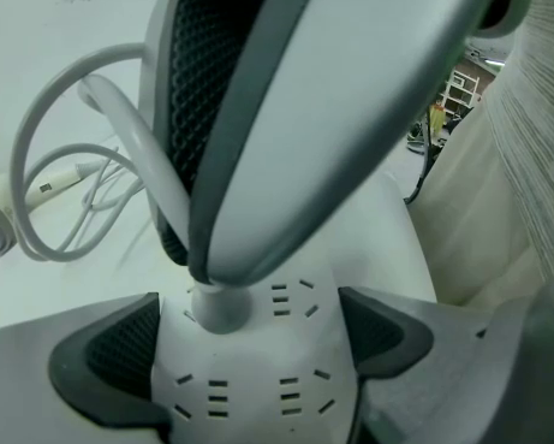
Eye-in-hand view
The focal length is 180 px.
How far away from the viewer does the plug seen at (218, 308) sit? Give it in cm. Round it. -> Approx. 7 centimeters
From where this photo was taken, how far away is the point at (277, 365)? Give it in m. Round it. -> Approx. 0.07 meters
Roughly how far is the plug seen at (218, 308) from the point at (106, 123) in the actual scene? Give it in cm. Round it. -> Approx. 45 centimeters
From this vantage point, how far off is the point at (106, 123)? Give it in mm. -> Approx. 251 millimeters
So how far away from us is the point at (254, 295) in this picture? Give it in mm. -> Approx. 88 millimeters
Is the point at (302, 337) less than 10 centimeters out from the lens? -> Yes
